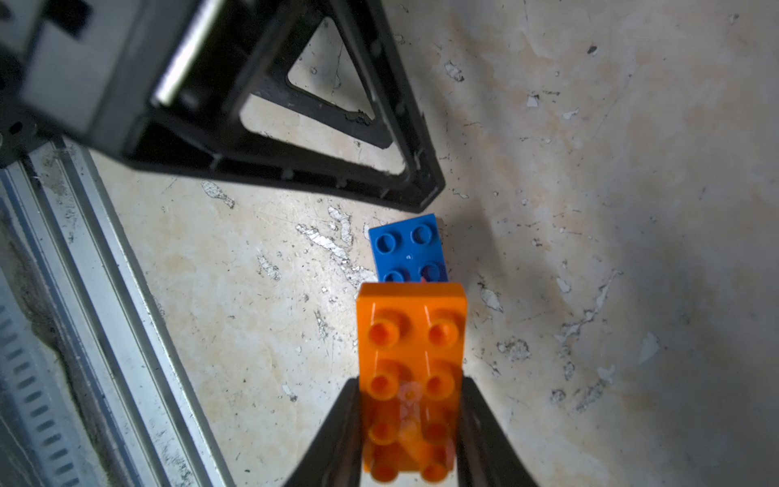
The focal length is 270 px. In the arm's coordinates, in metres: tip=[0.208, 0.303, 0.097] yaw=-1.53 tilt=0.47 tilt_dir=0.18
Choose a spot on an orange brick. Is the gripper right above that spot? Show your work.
Orange brick: pixel (413, 333)
Going straight down, the gripper lands at: (401, 393)
Gap right in the picture ≈ 0.004 m
Gap up in the picture ≈ 0.025 m
Picture right, in the arm's axes = (cos(yaw), sin(yaw)) = (cos(-1.53), sin(-1.53)) = (0.041, -0.999)
Picture up, in the arm's axes = (-sin(yaw), cos(yaw)) = (0.999, 0.041)
Move = gap right × picture right + gap up × picture up = 0.004 × (0.041, -0.999) + 0.025 × (0.999, 0.041) = (0.025, -0.003) m
Goal = tip + move = (0.208, 0.303) + (0.025, -0.003) = (0.233, 0.300) m
Distance to move = √(0.025² + (-0.003)²) = 0.025 m
Lined up (within 0.02 m)? 0.025 ≥ 0.02, so no
